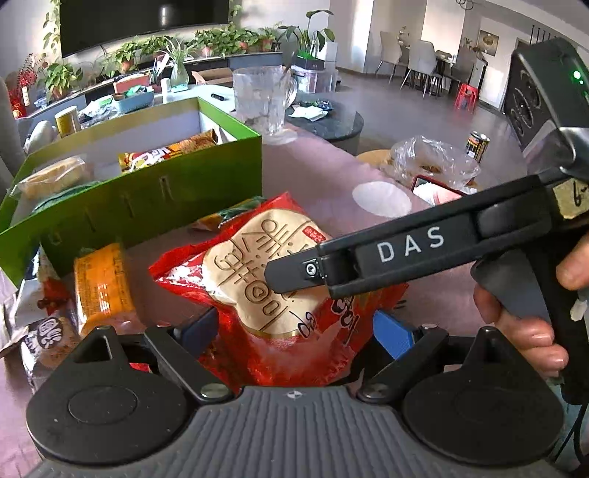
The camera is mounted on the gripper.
In terms of distance to the camera, between the spot at (408, 44) and the spot at (232, 351) the larger belongs to the spot at (408, 44).
Seen from the camera, the spot at (499, 80) lies at a depth of 372.3 centimeters.
The direct distance between the spot at (292, 235) and the spot at (408, 44) works out to 501.2 centimeters.
Of the spot at (277, 78) and the spot at (292, 235), the one with the larger depth is the spot at (277, 78).
From the viewpoint, the spot at (341, 17) is farther than the spot at (224, 361) by approximately 263.1 centimeters.
